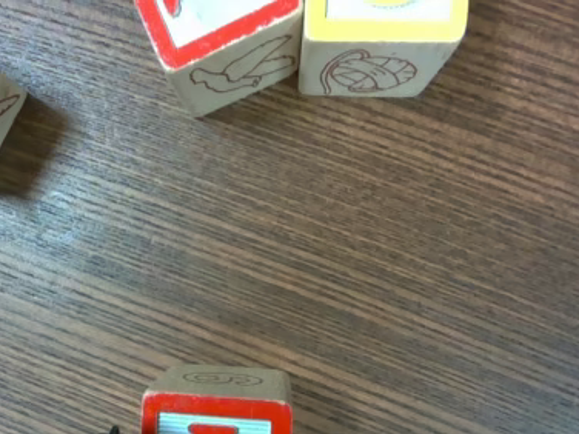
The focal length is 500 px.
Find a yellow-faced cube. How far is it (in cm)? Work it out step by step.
Location: (382, 54)
Opposite edges: (301, 49), (455, 49)
Span in pixels = 455 - 301 = 154 px
Physical span ~ 2.9 cm
Depth = focal length * physical span / span in pixels = 500 * 2.9 / 154 = 9.4 cm
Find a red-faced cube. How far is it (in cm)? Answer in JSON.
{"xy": [220, 48], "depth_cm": 9.5}
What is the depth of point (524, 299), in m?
0.119
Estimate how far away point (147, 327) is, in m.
0.129
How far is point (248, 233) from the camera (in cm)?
12.6
